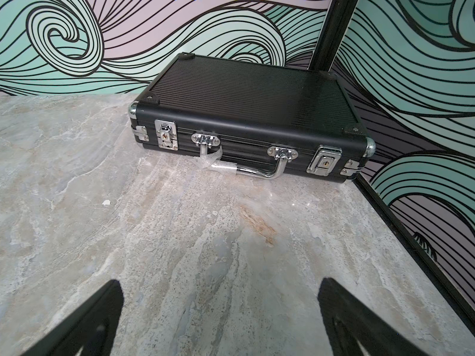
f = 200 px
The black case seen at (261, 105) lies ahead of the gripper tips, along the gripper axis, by 22.0 centimetres.
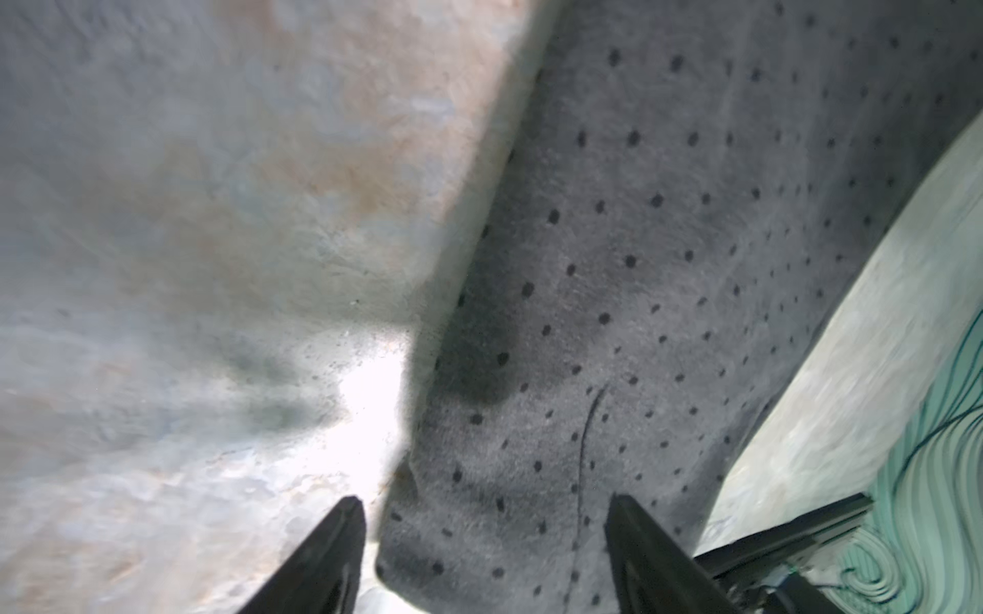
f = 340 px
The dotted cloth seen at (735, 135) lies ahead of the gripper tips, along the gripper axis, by 7.5 centimetres.
